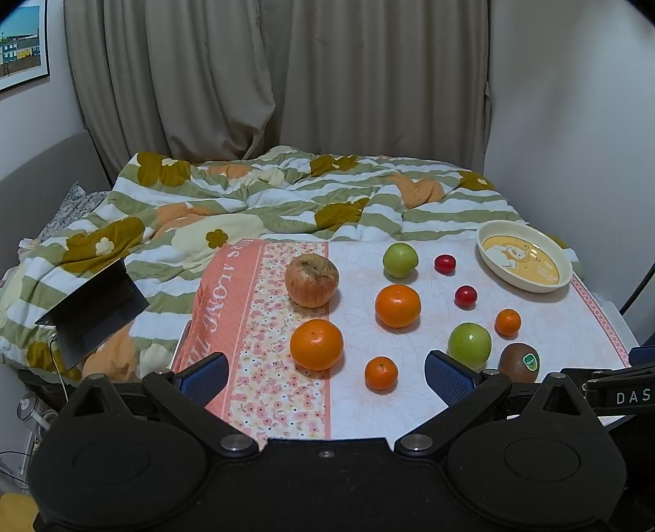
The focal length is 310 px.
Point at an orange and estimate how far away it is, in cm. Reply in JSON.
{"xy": [317, 340], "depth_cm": 32.2}
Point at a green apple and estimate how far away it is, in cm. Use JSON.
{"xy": [401, 259], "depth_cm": 43.5}
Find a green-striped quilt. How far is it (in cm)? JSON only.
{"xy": [167, 215], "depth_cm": 92.5}
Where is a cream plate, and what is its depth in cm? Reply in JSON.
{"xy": [517, 252], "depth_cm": 50.6}
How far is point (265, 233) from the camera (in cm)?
90.0
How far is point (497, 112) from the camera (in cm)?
115.0
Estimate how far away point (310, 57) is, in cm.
114.9
